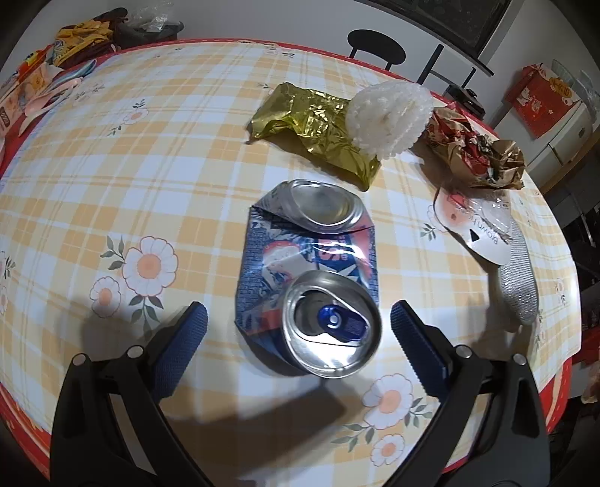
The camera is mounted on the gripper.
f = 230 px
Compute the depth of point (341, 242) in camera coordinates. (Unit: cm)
Close to 14.4 cm.
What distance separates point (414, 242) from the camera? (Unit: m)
About 0.172 m.
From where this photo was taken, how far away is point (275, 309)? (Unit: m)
Somewhere near 0.100 m.
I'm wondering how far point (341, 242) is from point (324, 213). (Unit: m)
I get 0.021 m.
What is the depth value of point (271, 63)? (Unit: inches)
About 10.8 in.
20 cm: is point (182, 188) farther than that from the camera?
no
